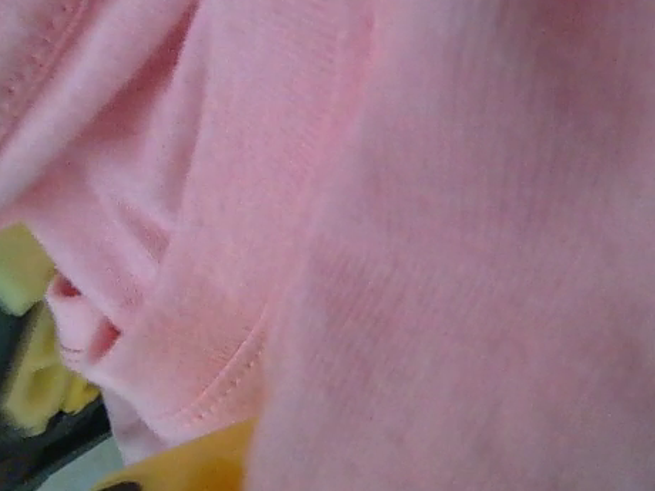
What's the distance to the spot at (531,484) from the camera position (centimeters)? Its depth is about 6.4 centimeters.
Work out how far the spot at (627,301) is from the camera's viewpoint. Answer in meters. The depth is 0.063 meters.
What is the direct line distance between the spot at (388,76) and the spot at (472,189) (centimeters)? About 1.9 centimeters, straight-line.
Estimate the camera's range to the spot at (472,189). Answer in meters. Around 0.069 meters.
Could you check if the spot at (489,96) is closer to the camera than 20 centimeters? yes
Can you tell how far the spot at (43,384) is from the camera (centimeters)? 13.6 centimeters, roughly.
